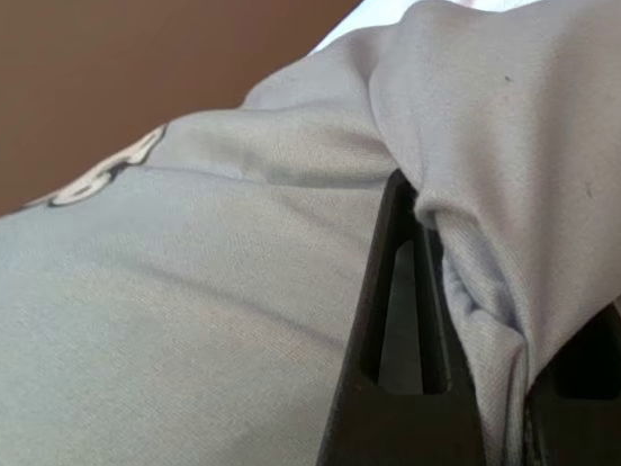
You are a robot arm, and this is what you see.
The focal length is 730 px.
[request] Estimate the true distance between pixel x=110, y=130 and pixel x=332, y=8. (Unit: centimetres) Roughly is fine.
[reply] 65cm.
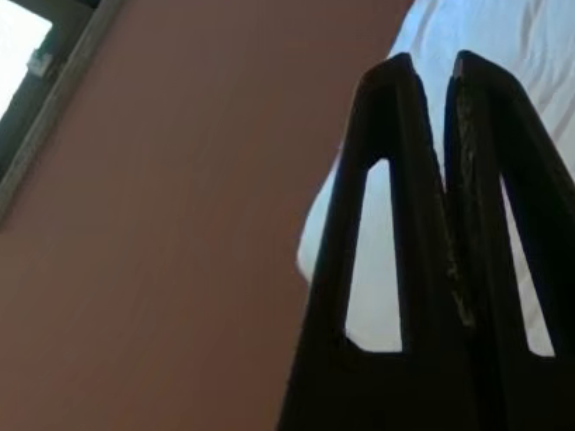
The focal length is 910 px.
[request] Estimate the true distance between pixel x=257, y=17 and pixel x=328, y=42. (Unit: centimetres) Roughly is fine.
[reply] 21cm.
